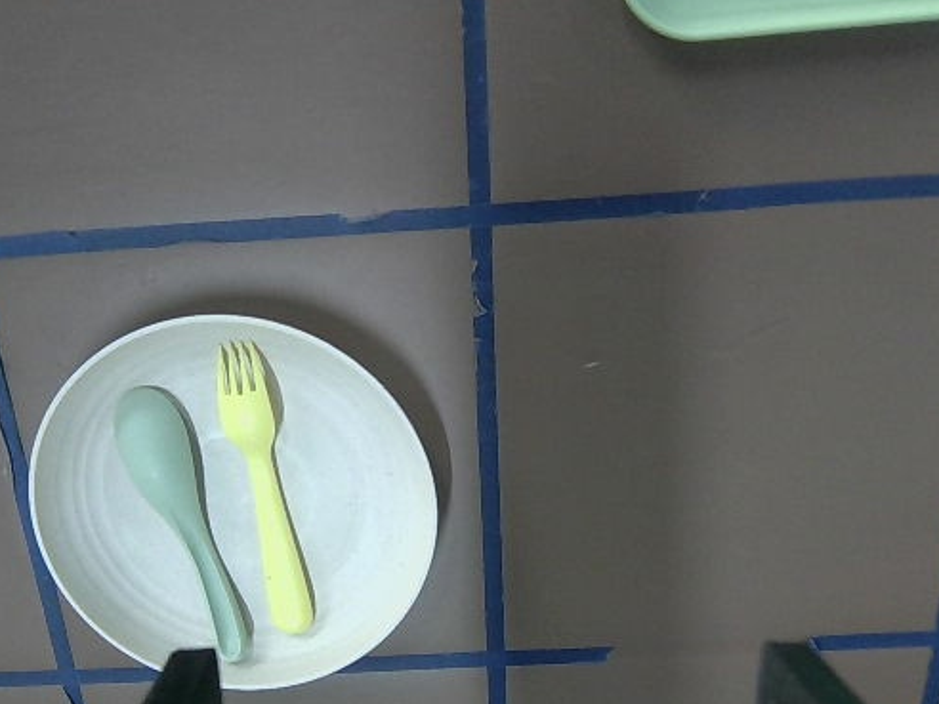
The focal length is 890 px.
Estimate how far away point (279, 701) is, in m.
0.503
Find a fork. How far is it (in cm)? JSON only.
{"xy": [245, 405], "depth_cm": 42.4}
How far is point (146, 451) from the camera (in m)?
0.428
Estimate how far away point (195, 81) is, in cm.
38.8
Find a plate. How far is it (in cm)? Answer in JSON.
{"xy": [352, 456], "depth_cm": 44.5}
